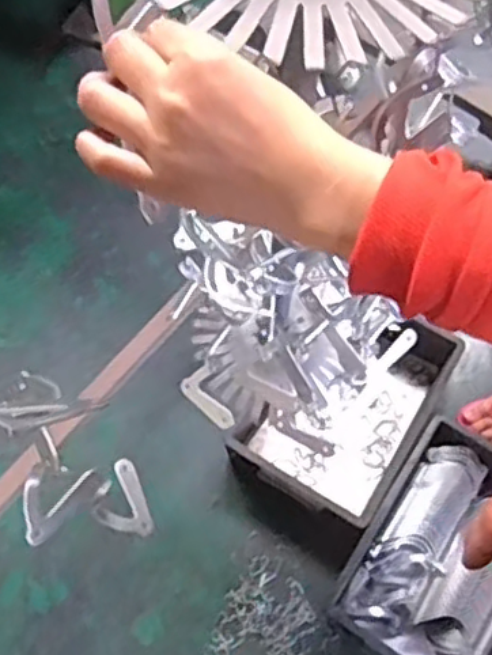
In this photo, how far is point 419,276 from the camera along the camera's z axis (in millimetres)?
345

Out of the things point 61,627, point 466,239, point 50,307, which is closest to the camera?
point 466,239

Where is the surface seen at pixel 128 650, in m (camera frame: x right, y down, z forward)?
(-0.171, 0.470, 1.241)

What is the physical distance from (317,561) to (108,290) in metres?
0.592

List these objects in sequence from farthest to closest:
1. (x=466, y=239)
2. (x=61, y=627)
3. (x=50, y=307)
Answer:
(x=50, y=307) → (x=61, y=627) → (x=466, y=239)

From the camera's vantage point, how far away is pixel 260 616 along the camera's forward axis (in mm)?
1251

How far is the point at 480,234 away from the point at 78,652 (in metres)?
1.100

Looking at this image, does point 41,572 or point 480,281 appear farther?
point 41,572

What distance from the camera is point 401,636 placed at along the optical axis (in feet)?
3.875

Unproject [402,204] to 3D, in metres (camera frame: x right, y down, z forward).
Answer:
(0.067, -0.053, 0.341)

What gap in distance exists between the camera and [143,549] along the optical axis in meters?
1.293

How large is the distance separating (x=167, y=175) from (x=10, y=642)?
1.088 metres

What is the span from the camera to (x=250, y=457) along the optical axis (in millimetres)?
1259

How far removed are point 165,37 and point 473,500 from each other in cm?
105.7

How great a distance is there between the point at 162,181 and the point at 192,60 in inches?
2.11

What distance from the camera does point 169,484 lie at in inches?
51.69

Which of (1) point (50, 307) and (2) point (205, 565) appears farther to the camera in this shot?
(1) point (50, 307)

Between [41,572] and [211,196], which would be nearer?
[211,196]

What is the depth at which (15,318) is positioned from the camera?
1502 mm

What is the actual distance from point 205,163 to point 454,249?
11.3cm

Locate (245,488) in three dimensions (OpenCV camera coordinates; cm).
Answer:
(0.0, 25.4, 131.7)

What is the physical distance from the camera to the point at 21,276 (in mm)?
1513

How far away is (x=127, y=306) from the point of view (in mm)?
1472
